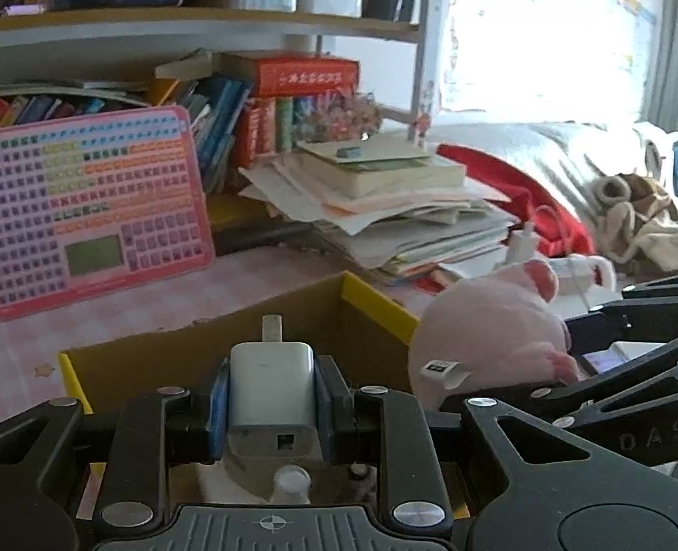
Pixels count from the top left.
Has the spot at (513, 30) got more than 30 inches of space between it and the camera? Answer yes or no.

Yes

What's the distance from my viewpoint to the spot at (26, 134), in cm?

47.8 centimetres

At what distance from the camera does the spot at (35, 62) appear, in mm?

587 millimetres

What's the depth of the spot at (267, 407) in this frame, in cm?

12.1 centimetres

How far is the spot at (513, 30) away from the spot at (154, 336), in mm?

1574 millimetres

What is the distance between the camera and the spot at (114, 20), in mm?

471 millimetres

